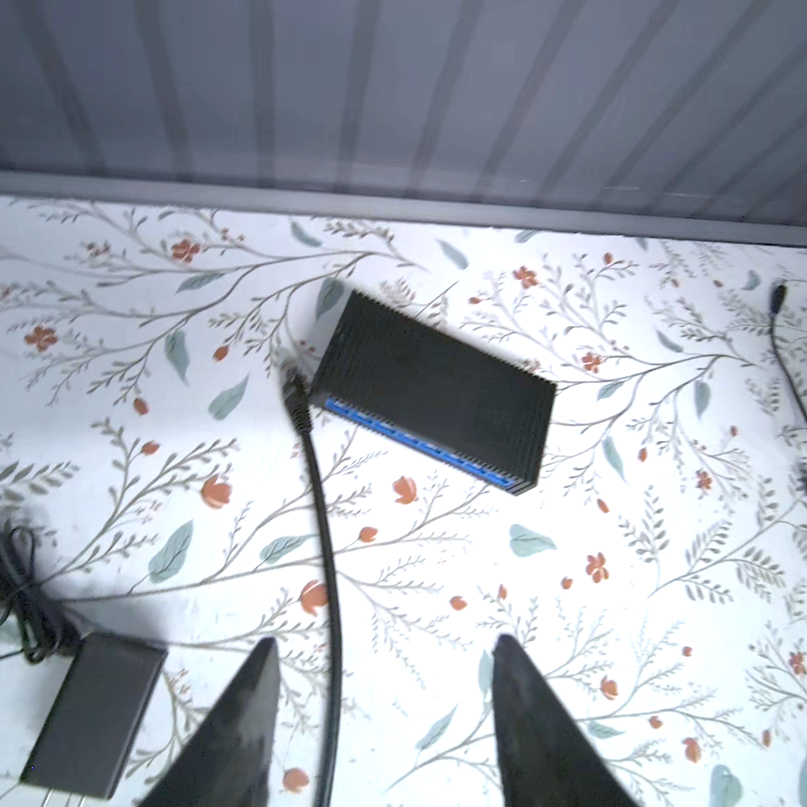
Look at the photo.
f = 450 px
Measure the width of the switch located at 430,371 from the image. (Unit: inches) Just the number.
2.7
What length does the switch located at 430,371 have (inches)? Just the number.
5.4
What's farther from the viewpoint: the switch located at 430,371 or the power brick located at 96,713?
switch
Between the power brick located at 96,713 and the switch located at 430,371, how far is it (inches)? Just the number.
8.5
